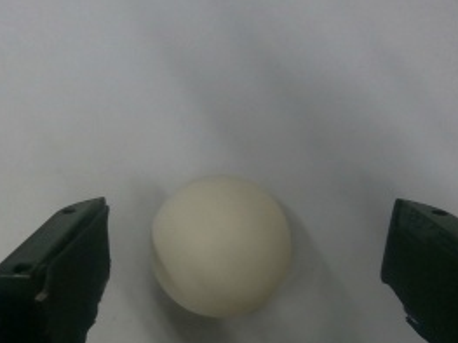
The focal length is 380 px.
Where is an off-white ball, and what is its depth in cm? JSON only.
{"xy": [220, 225], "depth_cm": 9.4}
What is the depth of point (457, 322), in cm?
7.0
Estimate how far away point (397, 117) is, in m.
0.14
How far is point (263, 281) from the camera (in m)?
0.10
